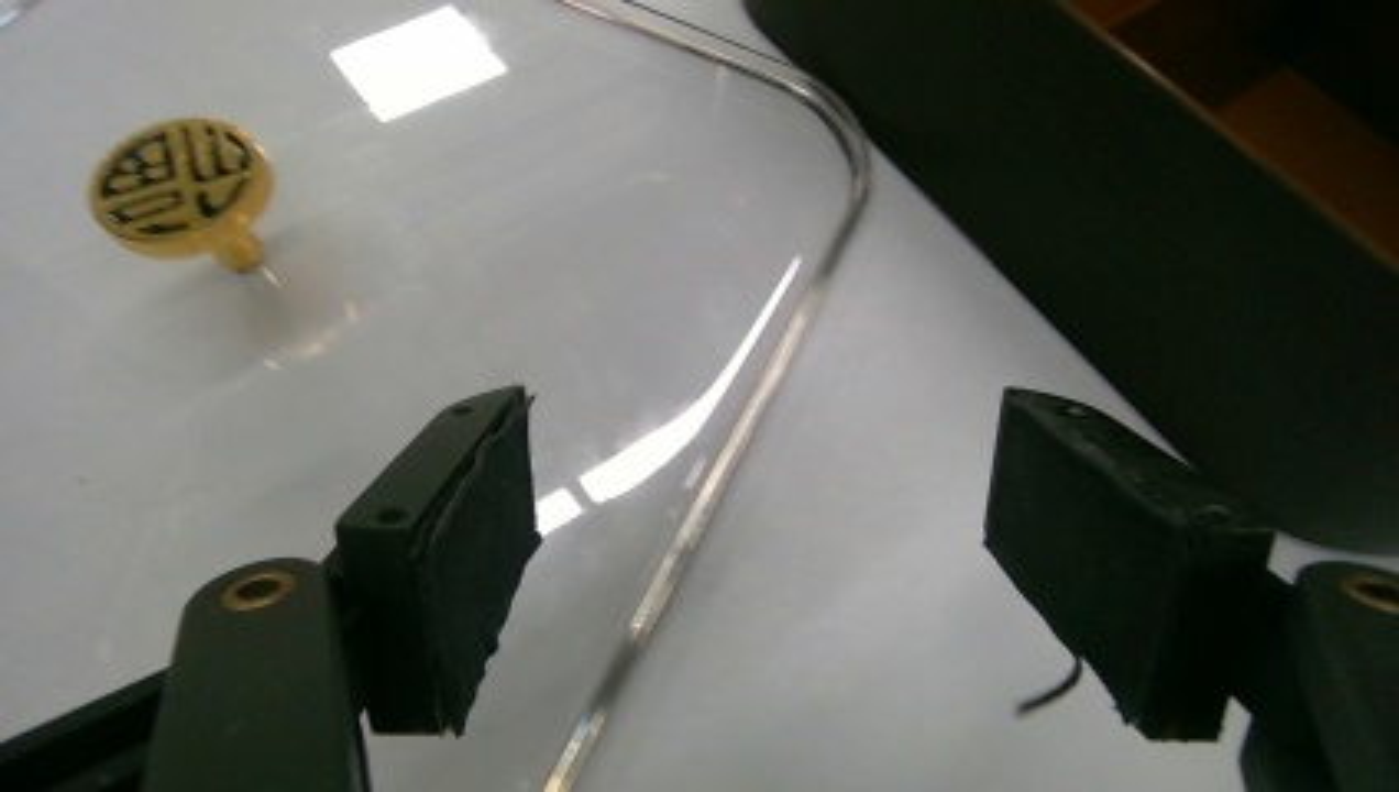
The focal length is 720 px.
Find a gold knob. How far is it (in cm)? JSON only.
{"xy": [179, 183], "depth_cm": 14.2}
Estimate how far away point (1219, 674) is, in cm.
6.7
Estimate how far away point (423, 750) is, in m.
0.137
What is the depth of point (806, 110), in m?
0.208
